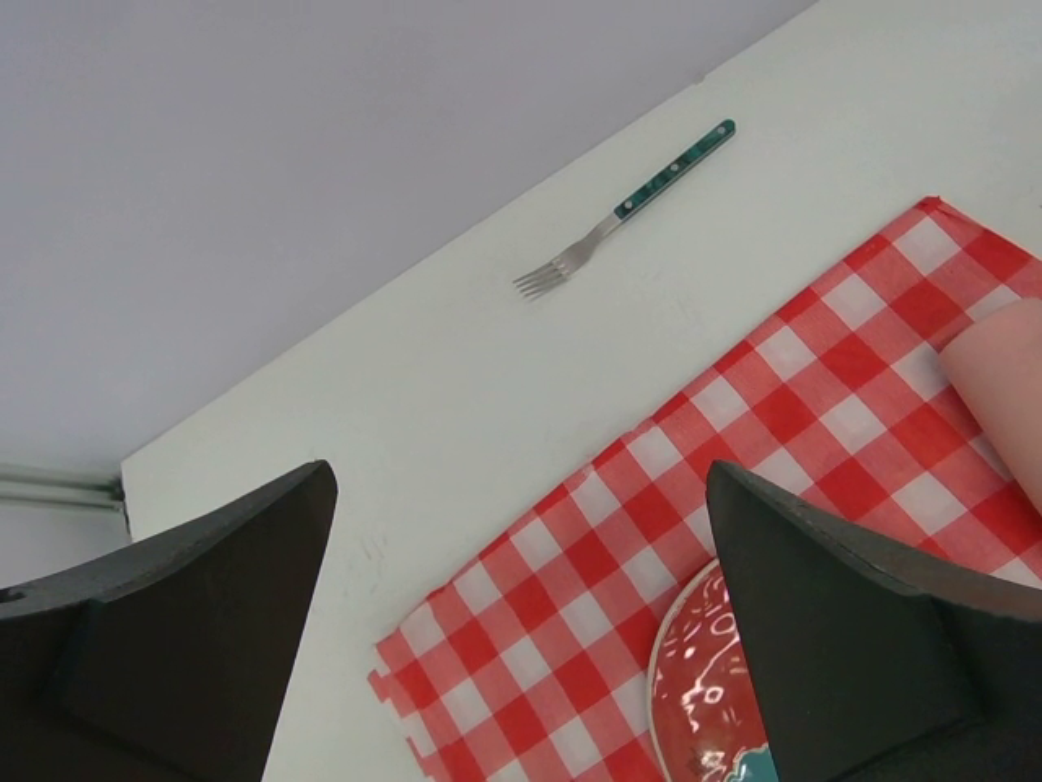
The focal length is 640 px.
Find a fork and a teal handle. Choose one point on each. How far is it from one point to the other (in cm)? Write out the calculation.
Fork: pixel (556, 272), depth ≈ 53.8 cm
Teal handle: pixel (713, 139), depth ≈ 50.7 cm
Gap across the image ≈ 16.1 cm
Depth gap = 53.8 − 50.7 = 3.1 cm
Total distance = √(gap across the image² + depth gap²) = √(16.1² + 3.1²) = 16.4 cm
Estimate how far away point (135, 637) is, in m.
0.075
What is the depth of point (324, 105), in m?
0.418
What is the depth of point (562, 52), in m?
0.459
